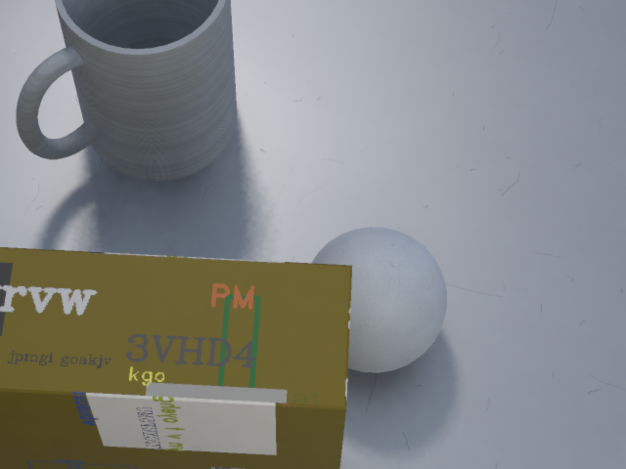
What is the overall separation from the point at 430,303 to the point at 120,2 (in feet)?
0.712

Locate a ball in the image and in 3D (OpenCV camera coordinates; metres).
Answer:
(388, 296), at (0.033, 0.027, 0.643)

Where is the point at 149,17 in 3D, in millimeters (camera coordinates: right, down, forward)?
(-82, -109, 742)

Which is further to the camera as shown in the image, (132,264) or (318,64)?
(318,64)

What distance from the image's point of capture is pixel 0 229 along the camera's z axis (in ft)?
2.383

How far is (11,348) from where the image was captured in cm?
48.1

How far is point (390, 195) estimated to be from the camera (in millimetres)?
738

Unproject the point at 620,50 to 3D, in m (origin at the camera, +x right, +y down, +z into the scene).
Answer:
(0.162, -0.097, 0.779)

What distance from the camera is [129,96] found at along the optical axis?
26.32 inches

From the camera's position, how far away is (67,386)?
476 mm

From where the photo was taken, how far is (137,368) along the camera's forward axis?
47.9 cm

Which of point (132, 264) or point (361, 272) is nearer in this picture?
point (132, 264)

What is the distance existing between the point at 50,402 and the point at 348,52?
1.135 feet

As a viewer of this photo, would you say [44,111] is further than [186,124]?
Yes

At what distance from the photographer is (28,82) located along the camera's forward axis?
2.147 feet

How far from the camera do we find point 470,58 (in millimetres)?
775

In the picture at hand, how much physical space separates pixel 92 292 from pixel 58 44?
314 millimetres

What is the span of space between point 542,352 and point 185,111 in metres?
0.203
